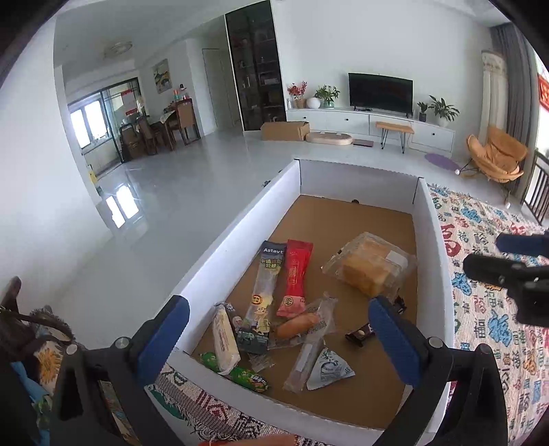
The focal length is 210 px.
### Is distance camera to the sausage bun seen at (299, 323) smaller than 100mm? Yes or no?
no

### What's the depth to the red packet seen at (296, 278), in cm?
~29.7cm

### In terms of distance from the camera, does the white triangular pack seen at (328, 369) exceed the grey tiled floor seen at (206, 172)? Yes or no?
no

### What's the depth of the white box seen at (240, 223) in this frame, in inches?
~12.1in

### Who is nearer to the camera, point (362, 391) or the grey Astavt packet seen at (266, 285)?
point (362, 391)

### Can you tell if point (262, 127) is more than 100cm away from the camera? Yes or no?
yes

